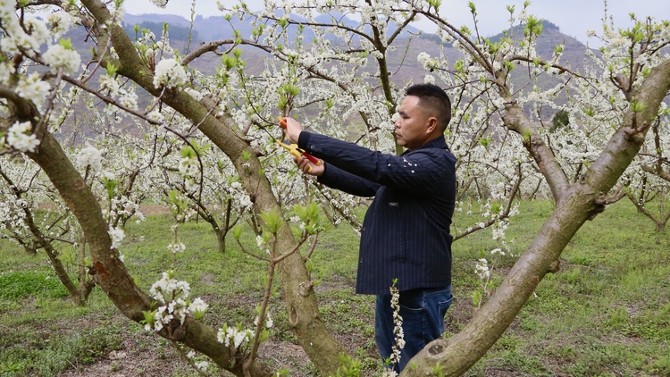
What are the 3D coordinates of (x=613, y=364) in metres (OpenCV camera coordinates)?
(2.97, 1.88, 4.52)

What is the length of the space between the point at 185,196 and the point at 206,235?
1084 cm

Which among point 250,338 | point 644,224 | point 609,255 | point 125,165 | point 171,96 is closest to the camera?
point 250,338

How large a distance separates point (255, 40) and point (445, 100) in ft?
5.51

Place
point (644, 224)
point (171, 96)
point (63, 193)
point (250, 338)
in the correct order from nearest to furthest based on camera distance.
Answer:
point (63, 193) → point (250, 338) → point (171, 96) → point (644, 224)

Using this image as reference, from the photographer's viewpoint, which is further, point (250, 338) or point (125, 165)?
point (125, 165)

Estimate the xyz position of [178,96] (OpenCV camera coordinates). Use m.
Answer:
(-0.83, -0.49, 2.25)

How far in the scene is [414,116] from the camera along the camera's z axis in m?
2.47

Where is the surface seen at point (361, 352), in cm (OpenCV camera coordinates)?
(30, 187, 481)

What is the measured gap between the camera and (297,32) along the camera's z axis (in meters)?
4.02

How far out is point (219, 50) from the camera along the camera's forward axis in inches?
129

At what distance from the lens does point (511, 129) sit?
2.78 meters

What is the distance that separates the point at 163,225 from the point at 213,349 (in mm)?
14444

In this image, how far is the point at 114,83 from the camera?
142cm

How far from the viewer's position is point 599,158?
1964 mm

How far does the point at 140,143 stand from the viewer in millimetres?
9000

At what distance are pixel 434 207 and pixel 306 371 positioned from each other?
2.86m

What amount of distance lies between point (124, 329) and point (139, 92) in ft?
241

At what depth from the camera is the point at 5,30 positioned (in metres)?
1.00

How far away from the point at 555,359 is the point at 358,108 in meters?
3.57

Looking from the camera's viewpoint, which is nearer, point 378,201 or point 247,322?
point 378,201

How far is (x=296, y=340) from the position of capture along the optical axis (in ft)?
17.0

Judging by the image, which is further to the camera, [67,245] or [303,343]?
[67,245]
